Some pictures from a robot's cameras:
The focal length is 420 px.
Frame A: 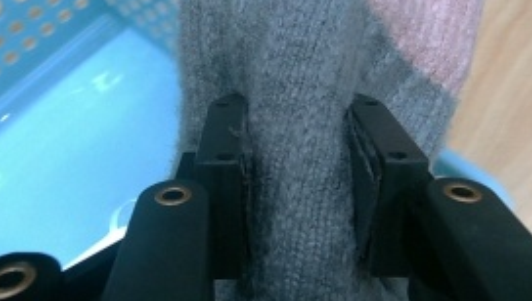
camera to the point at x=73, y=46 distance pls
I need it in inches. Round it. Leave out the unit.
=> 12
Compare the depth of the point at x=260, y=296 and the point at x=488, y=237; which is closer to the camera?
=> point at x=488, y=237
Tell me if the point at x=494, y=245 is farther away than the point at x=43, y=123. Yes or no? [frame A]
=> no
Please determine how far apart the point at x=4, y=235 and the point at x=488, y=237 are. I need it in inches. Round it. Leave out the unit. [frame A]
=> 10
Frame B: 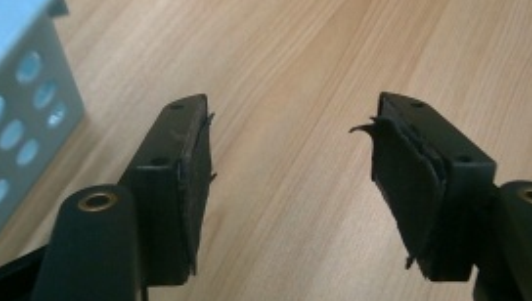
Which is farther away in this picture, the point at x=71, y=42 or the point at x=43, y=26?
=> point at x=71, y=42
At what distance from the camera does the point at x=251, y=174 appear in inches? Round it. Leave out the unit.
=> 6
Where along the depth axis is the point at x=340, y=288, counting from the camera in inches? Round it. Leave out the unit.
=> 6
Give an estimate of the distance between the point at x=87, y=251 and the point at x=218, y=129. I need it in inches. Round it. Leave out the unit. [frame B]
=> 4
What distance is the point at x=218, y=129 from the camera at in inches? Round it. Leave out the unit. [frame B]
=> 7
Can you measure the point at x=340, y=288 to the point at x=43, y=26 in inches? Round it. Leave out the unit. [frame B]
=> 5
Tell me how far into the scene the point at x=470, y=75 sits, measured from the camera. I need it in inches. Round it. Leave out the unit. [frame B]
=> 8
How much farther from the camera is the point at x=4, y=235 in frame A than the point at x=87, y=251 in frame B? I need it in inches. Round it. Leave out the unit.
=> 7
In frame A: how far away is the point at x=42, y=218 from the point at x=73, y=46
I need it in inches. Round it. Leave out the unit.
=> 5
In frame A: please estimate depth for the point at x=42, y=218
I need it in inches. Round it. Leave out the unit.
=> 10
